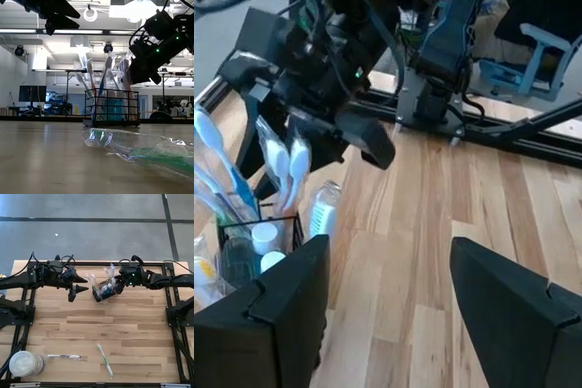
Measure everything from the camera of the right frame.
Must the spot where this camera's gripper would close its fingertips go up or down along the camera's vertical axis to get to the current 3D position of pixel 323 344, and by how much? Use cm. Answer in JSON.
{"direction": "down", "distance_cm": 13.2}

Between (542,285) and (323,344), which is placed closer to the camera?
(542,285)

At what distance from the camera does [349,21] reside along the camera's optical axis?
287 millimetres

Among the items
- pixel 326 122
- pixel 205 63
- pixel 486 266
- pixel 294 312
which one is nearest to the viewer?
pixel 294 312

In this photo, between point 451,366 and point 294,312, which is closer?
point 294,312

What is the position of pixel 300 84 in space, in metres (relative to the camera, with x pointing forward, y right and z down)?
(0.281, -0.072, -0.089)

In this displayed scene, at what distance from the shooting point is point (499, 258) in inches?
3.52

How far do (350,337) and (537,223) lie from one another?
33.7cm

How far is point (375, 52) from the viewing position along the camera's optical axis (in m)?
0.312

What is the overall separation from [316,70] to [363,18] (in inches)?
2.51

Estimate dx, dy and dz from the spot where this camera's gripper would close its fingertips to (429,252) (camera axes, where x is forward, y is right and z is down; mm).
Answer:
(349, 51, 56)

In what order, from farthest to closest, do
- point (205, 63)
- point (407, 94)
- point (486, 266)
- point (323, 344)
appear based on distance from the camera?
1. point (205, 63)
2. point (407, 94)
3. point (323, 344)
4. point (486, 266)

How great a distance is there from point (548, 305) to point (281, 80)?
0.276 metres

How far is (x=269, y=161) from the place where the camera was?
280 millimetres

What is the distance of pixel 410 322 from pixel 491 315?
0.323 meters

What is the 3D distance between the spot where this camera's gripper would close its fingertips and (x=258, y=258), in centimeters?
22.1

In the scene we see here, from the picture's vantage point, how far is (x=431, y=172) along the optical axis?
57.4cm

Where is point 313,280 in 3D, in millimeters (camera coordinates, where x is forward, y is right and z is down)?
(77, -17, 19)

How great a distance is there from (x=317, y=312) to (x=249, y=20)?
245mm

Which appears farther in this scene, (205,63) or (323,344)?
(205,63)

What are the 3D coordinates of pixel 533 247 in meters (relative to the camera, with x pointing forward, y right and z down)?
(0.505, 0.203, 0.075)

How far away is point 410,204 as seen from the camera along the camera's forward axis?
513 mm

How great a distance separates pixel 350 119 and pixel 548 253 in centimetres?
37.7

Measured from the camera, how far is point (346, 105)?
304 mm

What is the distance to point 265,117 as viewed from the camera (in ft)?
0.997

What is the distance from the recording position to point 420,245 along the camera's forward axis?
0.464 m

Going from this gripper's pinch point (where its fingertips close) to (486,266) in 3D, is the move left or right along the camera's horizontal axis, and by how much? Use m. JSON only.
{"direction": "right", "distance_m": 0.021}
